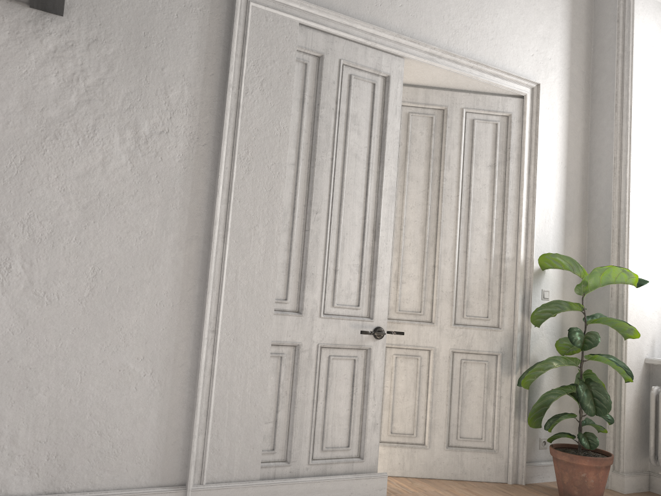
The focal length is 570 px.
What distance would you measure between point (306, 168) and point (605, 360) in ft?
7.66

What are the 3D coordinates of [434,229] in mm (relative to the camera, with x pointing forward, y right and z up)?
(4174, 760, 170)

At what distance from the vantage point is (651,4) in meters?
4.48

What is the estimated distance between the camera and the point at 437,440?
4.00 m

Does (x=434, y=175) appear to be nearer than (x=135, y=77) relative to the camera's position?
No

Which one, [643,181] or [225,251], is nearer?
[225,251]

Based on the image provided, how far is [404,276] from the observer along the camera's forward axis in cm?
412

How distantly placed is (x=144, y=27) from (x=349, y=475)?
278 cm

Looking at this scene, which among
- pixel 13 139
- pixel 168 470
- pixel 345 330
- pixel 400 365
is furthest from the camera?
pixel 400 365

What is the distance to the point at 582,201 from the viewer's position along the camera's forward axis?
4.52m

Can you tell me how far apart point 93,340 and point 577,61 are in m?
4.11

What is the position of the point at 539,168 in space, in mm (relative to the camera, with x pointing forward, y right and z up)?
(4319, 1576, 634)

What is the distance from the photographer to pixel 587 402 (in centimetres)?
363

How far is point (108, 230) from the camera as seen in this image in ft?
9.49

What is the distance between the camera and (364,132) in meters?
3.68

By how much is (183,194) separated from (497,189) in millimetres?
2343

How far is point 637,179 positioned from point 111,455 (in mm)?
3980

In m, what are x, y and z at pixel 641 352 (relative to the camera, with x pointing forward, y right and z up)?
(4.17, 2.27, -0.73)

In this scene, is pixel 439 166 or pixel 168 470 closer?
pixel 168 470

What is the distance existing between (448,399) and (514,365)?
54 centimetres

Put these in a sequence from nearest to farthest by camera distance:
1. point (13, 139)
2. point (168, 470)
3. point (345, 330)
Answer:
point (13, 139) → point (168, 470) → point (345, 330)

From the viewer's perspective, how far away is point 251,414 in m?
3.18

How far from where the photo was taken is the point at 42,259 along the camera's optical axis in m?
2.75
